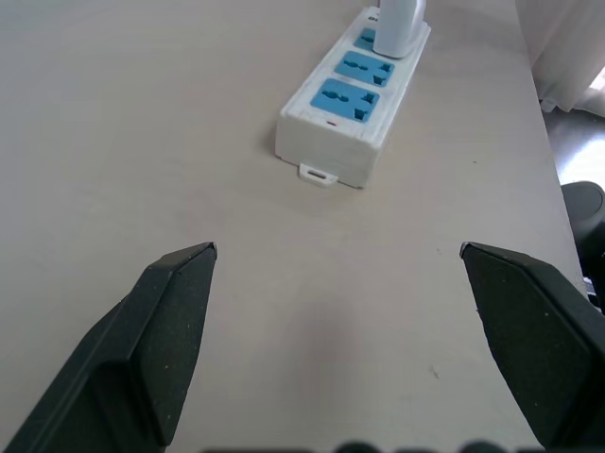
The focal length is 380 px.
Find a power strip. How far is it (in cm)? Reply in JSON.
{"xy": [335, 125], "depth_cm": 19.0}
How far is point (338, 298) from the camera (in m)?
0.16
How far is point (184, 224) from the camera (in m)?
0.18
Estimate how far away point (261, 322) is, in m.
0.15
